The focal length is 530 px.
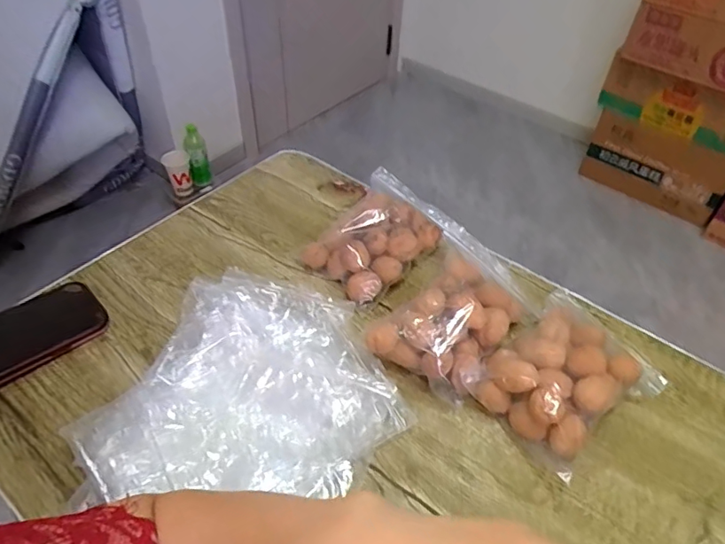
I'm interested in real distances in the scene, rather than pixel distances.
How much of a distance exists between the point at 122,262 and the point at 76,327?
101 millimetres

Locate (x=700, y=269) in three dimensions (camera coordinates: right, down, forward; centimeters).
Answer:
(104.7, -0.7, 163.2)

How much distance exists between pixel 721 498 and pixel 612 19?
1714 millimetres

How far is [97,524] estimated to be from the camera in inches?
12.38

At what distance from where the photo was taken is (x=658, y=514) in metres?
0.454

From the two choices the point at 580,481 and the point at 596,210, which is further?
the point at 596,210

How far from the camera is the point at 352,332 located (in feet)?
1.809

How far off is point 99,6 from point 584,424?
1458 millimetres

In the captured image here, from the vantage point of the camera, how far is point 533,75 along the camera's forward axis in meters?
2.009

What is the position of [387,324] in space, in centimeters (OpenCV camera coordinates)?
(2.5, 5.3, 52.6)

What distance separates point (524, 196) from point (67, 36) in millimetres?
1497

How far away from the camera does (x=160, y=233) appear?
2.138 ft

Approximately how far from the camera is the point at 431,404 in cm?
51.9

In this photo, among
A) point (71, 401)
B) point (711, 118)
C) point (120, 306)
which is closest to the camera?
point (71, 401)

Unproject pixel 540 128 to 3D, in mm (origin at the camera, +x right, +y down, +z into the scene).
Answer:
(676, -545, 2006)

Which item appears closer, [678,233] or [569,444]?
[569,444]

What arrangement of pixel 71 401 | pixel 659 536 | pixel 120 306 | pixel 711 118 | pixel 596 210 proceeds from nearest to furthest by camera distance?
pixel 659 536 < pixel 71 401 < pixel 120 306 < pixel 711 118 < pixel 596 210

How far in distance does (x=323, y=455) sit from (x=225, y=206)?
37.0 centimetres

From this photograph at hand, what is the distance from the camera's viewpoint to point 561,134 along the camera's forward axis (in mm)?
1978

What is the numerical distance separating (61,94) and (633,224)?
167.0 centimetres

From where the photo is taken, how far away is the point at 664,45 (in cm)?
149.9

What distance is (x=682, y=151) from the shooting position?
1.632 m

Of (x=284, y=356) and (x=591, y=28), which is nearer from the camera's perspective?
(x=284, y=356)
